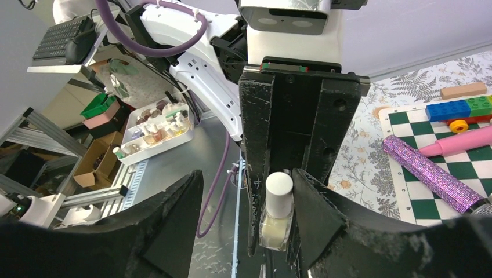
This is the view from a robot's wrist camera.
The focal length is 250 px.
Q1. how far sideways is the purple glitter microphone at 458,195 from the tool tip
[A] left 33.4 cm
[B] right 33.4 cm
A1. B

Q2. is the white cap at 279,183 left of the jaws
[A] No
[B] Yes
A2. A

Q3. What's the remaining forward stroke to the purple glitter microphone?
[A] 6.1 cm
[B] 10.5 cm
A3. B

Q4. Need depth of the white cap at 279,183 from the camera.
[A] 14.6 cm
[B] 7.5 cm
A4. A

